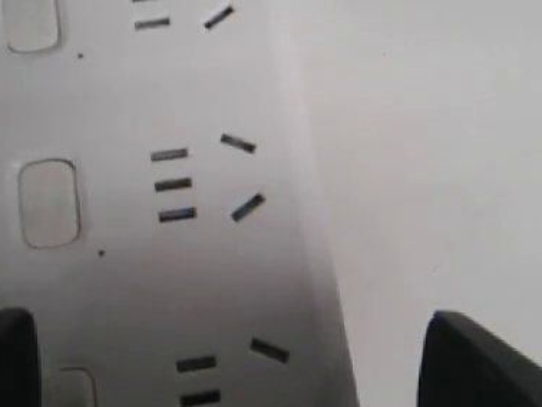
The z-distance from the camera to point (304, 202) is 0.144 metres.
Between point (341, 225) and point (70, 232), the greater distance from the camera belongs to point (341, 225).
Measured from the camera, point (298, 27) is 0.180 metres away.
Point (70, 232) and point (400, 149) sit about 0.082 metres from each other.
